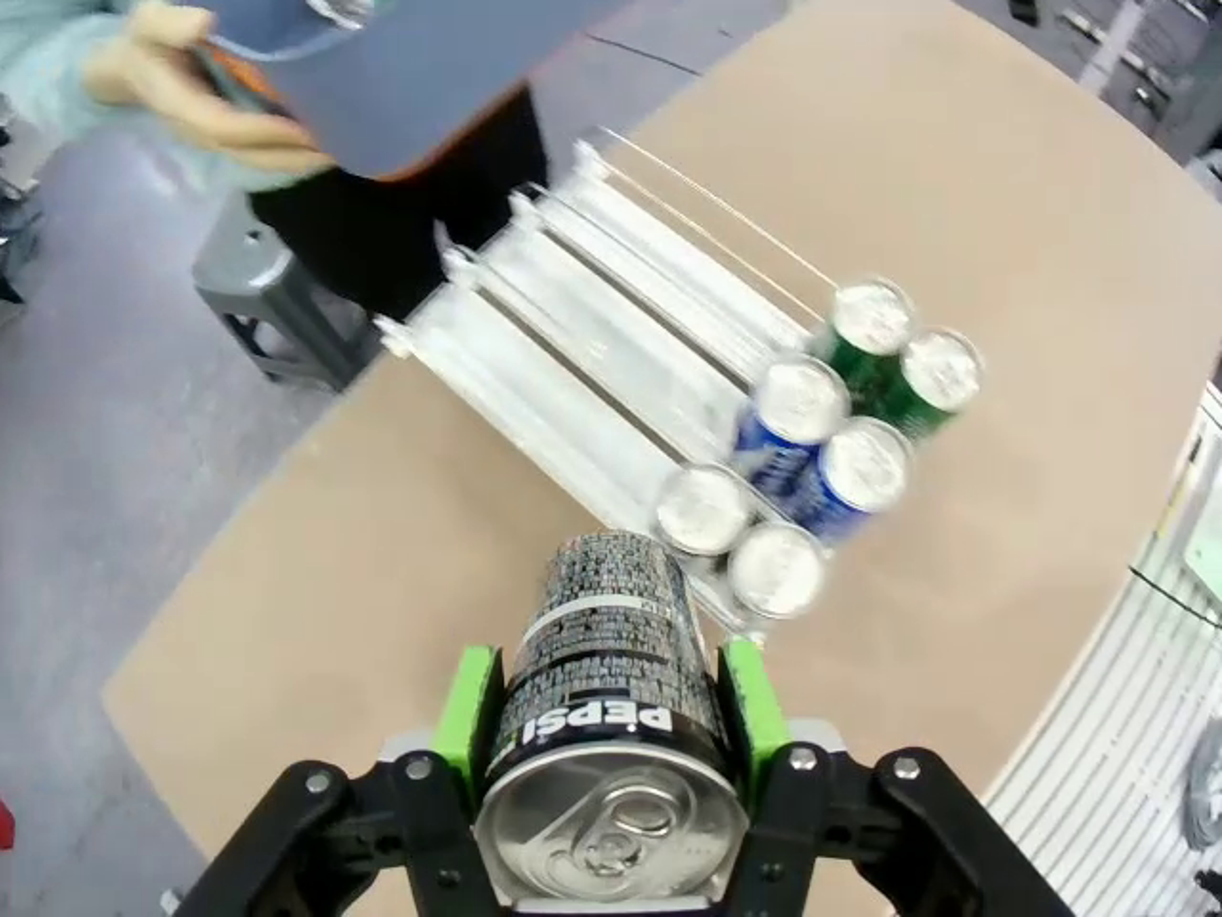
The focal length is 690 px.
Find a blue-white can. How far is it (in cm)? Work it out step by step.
Location: (799, 400)
Edges: (753, 398), (818, 448)
Span in pixels = √((818 - 753)² + (448 - 398)²) = 82 px
Actual span ≈ 4.4 cm
Depth = focal length × actual span / span in pixels = 690 × 4.4 / 82 = 37.0 cm
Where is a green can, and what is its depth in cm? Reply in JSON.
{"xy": [940, 377], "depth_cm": 36.3}
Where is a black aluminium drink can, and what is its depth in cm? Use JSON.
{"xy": [613, 803], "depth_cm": 10.0}
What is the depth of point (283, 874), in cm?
7.8
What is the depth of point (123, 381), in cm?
159.7
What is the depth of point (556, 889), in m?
0.105
